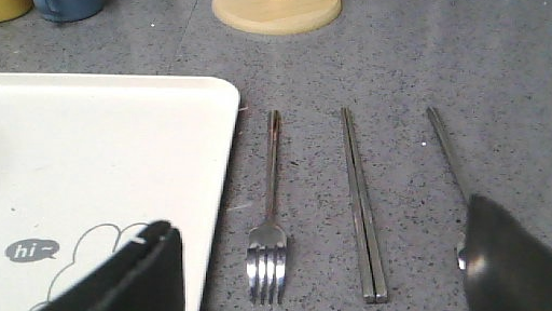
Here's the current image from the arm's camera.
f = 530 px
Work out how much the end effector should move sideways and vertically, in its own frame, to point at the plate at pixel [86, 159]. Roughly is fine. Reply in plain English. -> The sideways and vertical offset from the gripper's axis to the plate at pixel [86, 159] is 18 centimeters to the left and 10 centimeters down.
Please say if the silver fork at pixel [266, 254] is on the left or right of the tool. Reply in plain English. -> Relative to the gripper, the silver fork at pixel [266, 254] is on the left.
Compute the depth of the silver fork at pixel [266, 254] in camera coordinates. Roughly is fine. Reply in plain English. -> The estimated depth of the silver fork at pixel [266, 254] from the camera is 33 centimeters.
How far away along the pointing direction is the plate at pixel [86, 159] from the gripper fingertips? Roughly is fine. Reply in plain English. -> The approach-axis offset between the TCP and the plate at pixel [86, 159] is 26 centimeters.
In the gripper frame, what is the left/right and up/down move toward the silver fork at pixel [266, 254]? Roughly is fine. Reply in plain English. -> The in-plane displacement from the gripper axis to the silver fork at pixel [266, 254] amounts to 4 centimeters to the left and 13 centimeters down.
